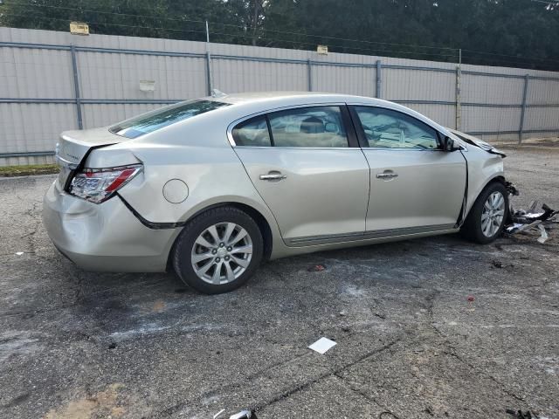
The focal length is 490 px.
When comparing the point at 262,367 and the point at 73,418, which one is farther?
the point at 262,367

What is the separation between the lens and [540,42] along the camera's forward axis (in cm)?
2945

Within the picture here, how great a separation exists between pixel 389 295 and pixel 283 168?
128 cm

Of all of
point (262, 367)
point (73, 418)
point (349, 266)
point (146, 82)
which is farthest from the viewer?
point (146, 82)

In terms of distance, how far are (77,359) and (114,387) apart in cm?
40

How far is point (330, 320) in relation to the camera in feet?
11.1

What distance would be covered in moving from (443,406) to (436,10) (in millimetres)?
30813

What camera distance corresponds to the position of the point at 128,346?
3002 millimetres

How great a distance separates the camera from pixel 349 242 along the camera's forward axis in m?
4.25

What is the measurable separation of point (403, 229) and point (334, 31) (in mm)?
26304

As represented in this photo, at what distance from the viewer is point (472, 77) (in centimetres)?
1866

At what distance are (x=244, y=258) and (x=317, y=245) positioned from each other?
665mm

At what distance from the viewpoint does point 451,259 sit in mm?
4723

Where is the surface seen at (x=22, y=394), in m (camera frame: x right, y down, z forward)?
(-1.31, 0.94, 2.52)

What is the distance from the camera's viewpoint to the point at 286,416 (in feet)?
7.77

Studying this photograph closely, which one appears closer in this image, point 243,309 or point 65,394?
point 65,394

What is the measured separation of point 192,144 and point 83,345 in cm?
153

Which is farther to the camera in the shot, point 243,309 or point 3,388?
point 243,309

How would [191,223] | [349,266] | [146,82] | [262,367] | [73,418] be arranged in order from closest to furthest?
[73,418]
[262,367]
[191,223]
[349,266]
[146,82]

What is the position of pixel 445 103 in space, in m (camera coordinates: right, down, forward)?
(6.01, -3.85, 17.89)

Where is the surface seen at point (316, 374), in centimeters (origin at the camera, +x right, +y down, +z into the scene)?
(21, 91, 273)

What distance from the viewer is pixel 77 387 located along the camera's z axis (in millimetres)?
2590

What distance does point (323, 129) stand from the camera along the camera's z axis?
13.6 feet
